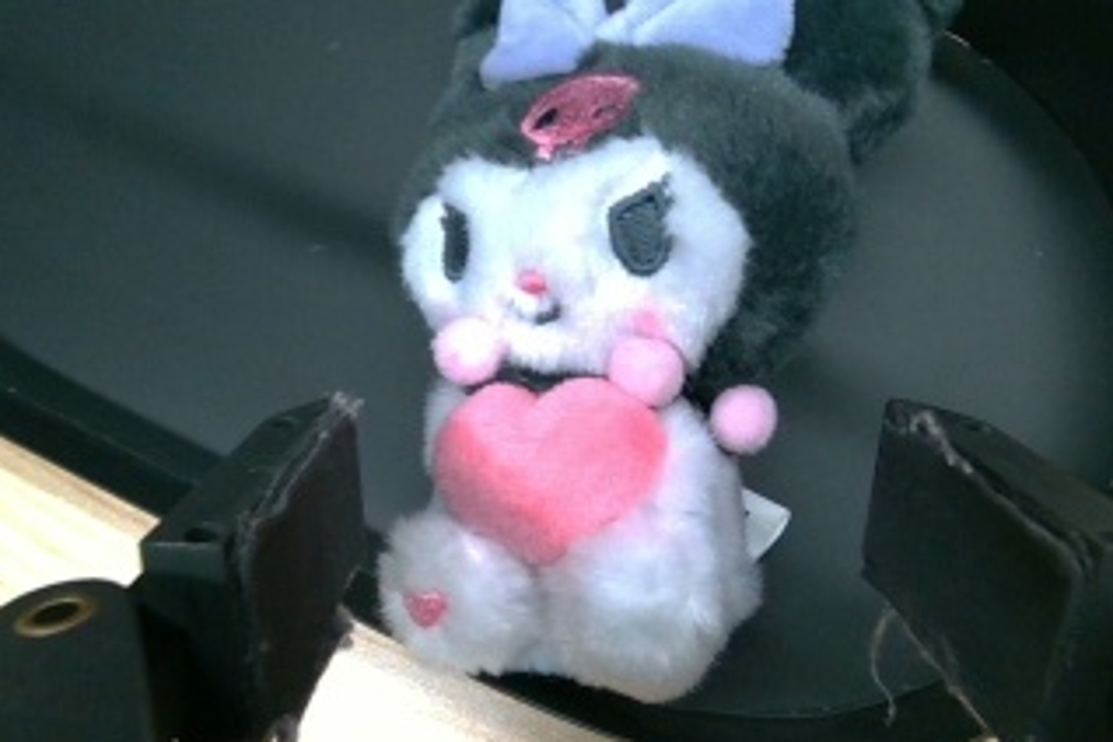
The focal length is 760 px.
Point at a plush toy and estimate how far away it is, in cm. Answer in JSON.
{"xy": [607, 351], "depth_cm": 10.5}
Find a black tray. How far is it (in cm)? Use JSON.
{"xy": [1037, 264], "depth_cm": 14.5}
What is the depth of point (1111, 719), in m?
0.070
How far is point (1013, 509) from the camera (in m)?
0.075
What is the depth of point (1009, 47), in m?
0.147
